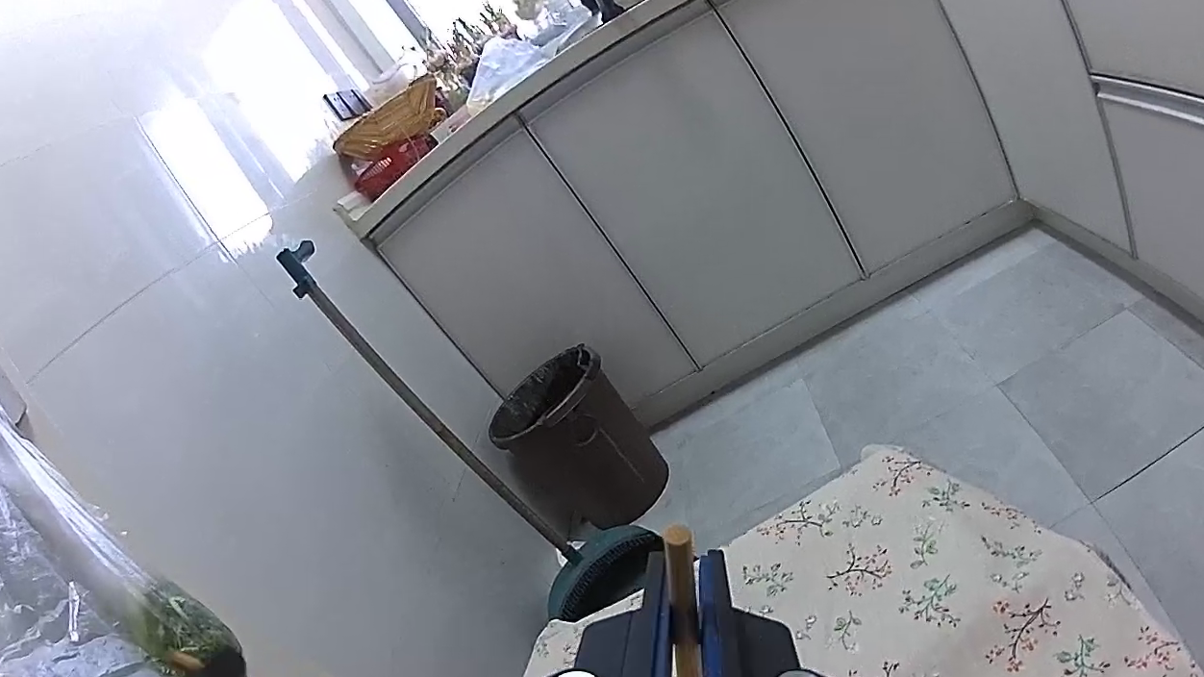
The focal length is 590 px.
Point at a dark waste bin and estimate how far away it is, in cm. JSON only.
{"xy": [565, 421], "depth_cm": 102.3}
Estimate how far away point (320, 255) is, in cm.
90.9
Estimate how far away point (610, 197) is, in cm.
105.9
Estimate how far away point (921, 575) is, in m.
0.435
